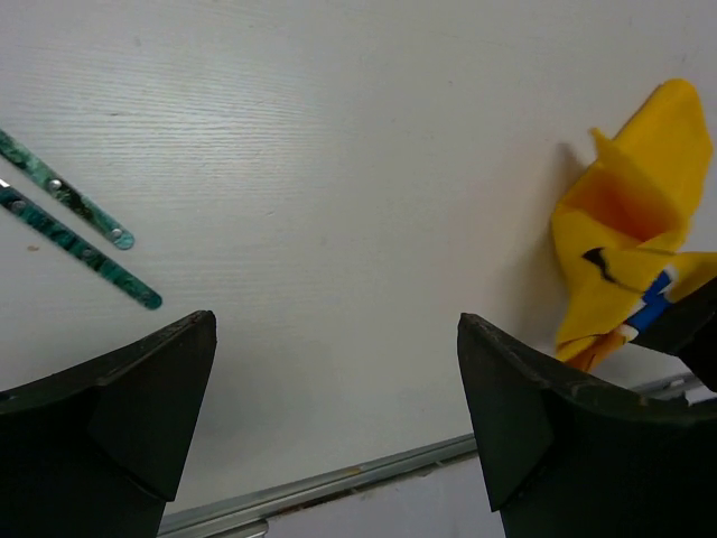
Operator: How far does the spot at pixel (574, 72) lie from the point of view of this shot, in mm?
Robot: 457mm.
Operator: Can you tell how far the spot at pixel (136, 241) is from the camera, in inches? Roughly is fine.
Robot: 12in.
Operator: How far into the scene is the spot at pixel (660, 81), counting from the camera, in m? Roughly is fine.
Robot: 0.52m.
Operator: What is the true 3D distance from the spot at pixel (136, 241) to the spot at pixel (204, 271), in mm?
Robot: 51mm.
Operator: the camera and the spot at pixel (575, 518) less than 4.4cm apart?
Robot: Nope.
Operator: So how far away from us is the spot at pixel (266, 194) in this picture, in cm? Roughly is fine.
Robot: 34cm.
